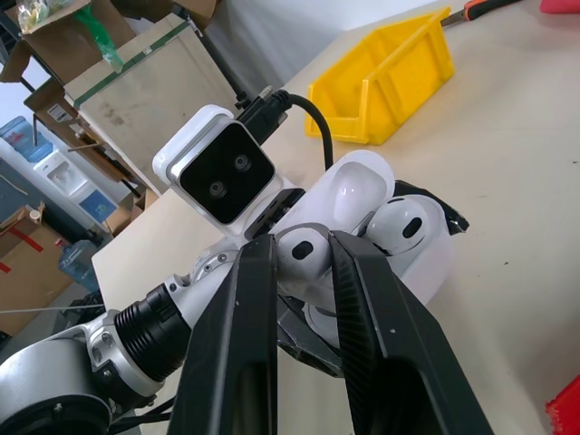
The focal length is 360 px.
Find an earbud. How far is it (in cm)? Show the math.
Location: (397, 227)
Edges: (377, 209), (421, 240)
Span in pixels = sqrt((421 - 377)**2 + (240 - 209)**2) = 54 px
Actual span ~ 1.8 cm
Depth = focal length * actual span / span in pixels = 360 * 1.8 / 54 = 12.0 cm
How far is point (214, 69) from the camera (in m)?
1.045
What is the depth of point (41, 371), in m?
0.197
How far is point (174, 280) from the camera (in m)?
0.221
